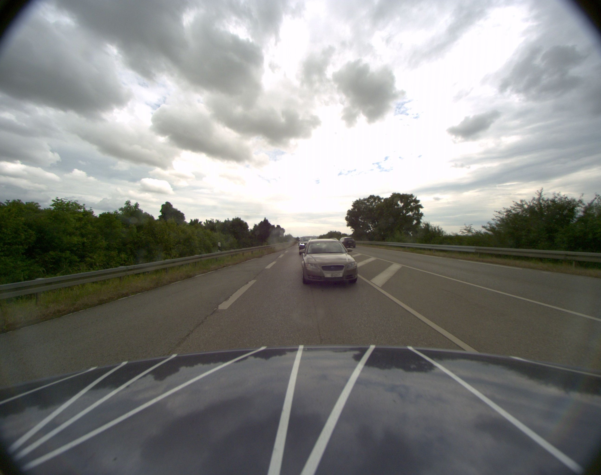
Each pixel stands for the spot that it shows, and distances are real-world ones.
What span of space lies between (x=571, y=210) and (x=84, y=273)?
25006 mm

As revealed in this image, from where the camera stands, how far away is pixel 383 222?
34.3 meters

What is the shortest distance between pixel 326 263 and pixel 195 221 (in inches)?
3170

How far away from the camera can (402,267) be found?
10.5 m

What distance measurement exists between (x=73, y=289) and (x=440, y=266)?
543 inches

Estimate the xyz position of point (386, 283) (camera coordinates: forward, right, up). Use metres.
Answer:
(7.19, 2.90, -1.49)

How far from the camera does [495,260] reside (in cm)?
1095

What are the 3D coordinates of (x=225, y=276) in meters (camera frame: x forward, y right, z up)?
(9.54, -3.43, -1.64)

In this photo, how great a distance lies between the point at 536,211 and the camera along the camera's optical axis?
10.3 metres

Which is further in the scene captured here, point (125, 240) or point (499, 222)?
point (125, 240)

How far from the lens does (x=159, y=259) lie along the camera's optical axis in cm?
1904

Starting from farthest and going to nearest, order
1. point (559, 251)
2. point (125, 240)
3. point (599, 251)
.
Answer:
point (125, 240)
point (559, 251)
point (599, 251)

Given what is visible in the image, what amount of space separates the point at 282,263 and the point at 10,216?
46.9ft

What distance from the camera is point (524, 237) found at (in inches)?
432

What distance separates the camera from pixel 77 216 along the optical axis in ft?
44.4

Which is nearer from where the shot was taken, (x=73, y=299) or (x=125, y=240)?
(x=73, y=299)

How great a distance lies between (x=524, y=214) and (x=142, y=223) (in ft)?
90.4

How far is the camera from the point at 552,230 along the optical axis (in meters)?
9.99

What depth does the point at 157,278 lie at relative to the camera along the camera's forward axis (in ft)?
27.1

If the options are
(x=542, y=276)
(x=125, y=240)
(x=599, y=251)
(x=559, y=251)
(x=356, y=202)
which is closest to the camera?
(x=542, y=276)

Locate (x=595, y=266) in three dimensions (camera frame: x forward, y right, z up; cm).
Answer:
(696, 969, -88)

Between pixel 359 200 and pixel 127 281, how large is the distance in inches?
1688

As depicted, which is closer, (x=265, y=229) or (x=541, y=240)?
(x=541, y=240)
